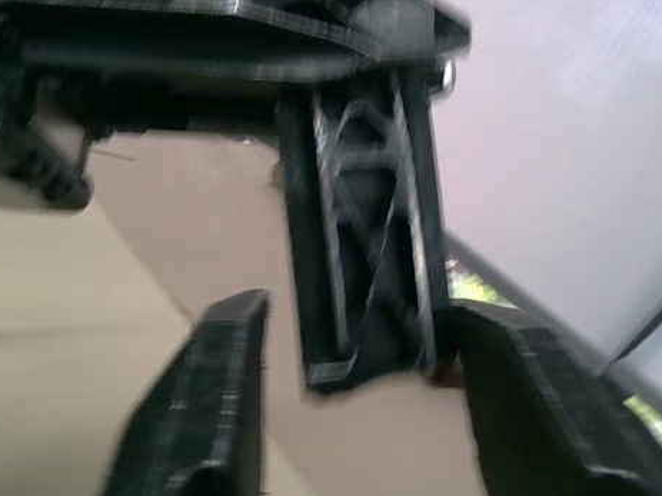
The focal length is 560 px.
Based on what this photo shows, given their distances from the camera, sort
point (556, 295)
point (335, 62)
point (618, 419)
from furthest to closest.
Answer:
point (556, 295) > point (335, 62) > point (618, 419)

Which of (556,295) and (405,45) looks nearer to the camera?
(405,45)

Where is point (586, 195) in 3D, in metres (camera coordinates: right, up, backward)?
(0.301, 0.062, -0.658)

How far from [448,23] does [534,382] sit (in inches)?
2.52

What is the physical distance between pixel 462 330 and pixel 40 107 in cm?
7.6

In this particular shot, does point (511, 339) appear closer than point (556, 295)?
Yes

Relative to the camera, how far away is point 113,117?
100 mm

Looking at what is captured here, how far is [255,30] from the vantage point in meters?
0.084

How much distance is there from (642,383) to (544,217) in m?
0.213

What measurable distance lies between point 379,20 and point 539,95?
0.672 meters

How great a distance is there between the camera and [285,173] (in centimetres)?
9.3

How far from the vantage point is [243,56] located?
8.7 cm

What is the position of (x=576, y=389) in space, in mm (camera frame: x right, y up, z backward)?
(29, -17, -67)

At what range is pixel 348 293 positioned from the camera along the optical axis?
0.091 metres

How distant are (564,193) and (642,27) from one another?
0.672ft

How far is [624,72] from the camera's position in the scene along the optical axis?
0.648m

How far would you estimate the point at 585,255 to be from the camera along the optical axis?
65.1 cm

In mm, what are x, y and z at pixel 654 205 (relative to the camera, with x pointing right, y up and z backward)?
(359, 47, -621)

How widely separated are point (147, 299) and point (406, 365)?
331mm

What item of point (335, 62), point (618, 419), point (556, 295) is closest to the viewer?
point (618, 419)

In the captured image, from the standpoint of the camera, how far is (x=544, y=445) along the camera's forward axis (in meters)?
0.064

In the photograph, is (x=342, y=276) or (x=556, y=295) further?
(x=556, y=295)

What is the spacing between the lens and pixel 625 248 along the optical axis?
2.068ft
